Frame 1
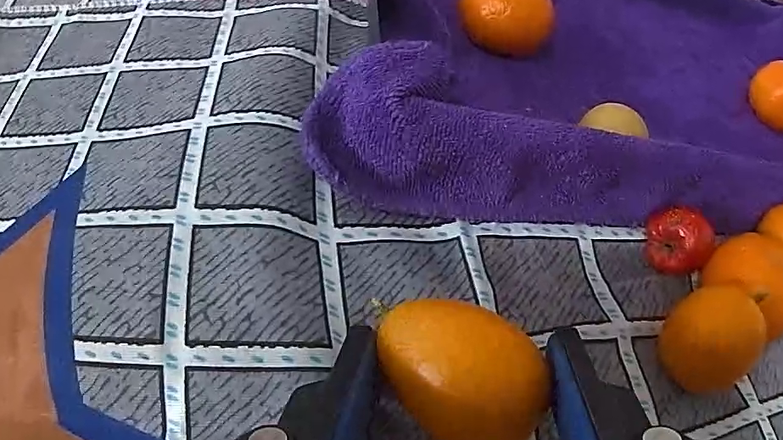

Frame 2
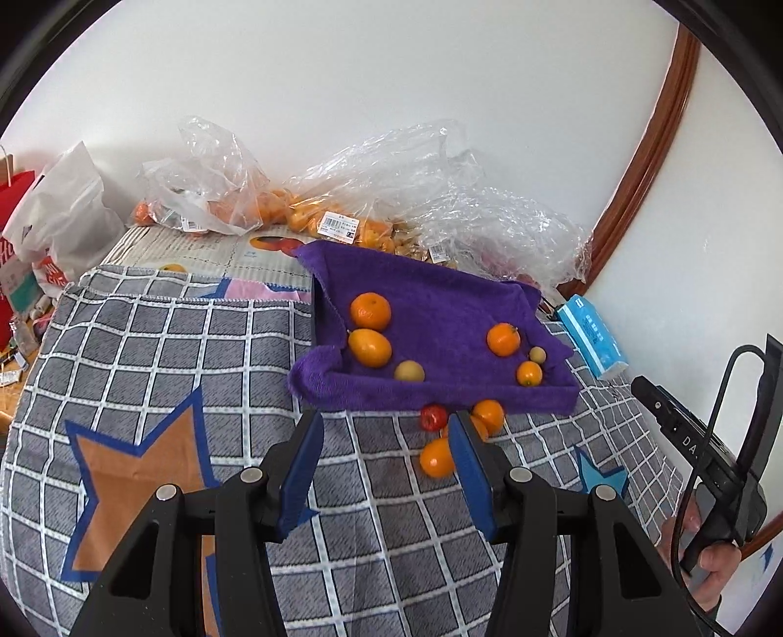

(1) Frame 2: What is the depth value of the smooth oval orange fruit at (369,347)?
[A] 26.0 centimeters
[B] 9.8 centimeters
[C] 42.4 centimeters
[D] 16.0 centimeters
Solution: A
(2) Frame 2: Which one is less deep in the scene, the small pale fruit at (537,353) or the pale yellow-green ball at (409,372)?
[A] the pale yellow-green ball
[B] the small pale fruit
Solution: A
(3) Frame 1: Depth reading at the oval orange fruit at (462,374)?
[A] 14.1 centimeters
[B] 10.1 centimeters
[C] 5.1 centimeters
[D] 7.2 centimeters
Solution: B
